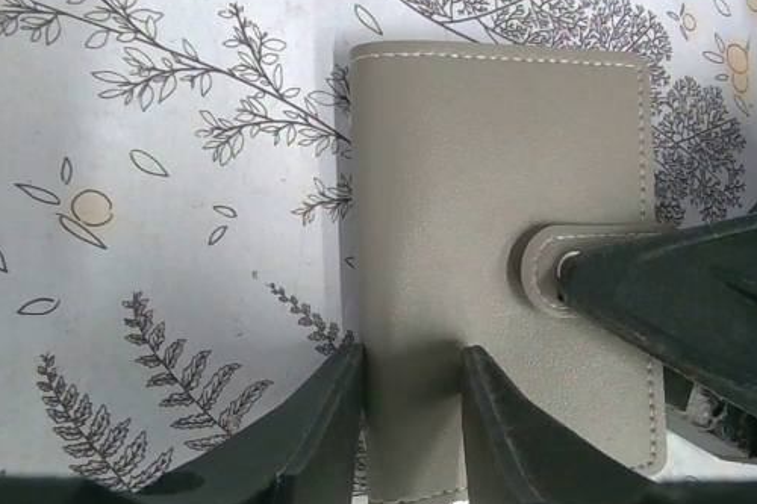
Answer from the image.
Would moving the gripper 1.8 cm in its pointing direction leave it still before the grey card holder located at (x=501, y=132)? True or false?
true
Is the gripper currently to the right of the grey card holder, so that it must move left? True or false?
false
